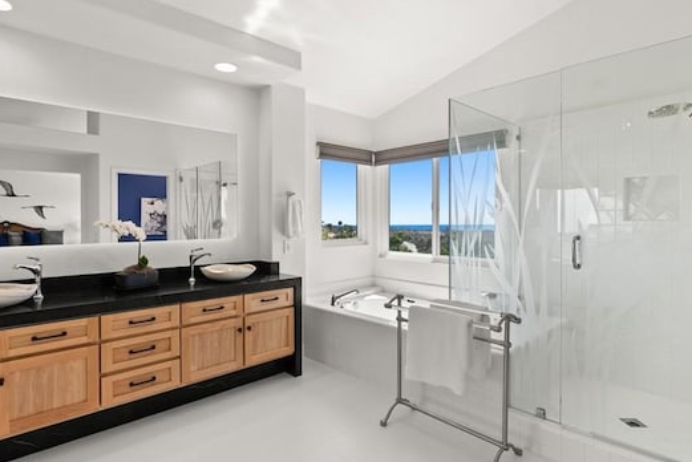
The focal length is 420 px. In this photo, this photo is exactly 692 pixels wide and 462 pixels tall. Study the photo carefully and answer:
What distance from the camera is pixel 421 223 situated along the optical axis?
4861 millimetres

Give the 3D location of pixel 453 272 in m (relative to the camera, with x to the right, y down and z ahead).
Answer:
(0.77, 0.30, 3.03)

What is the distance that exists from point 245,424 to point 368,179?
322 centimetres

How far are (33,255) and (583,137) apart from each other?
338 centimetres

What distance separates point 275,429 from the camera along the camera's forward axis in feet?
8.42

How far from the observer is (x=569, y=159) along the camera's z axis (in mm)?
2391

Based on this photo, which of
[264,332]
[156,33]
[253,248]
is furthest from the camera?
[253,248]

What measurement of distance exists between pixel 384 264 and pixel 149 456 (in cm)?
325

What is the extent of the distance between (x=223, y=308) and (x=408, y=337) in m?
1.32

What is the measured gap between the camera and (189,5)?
268 cm

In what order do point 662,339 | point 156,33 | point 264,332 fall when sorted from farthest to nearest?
point 264,332
point 156,33
point 662,339

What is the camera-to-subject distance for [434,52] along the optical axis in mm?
3812

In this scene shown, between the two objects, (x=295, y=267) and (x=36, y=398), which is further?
(x=295, y=267)

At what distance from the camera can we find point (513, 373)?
100 inches

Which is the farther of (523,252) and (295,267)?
(295,267)

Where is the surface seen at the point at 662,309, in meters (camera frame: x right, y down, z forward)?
(1.63, 0.41, 2.17)

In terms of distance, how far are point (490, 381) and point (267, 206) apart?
2310 millimetres

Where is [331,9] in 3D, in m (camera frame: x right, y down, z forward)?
(-0.11, -1.58, 2.99)

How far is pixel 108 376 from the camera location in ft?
8.07

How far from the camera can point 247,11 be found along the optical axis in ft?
9.29

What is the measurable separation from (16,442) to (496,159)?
3198 millimetres

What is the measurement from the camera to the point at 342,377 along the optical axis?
3387mm
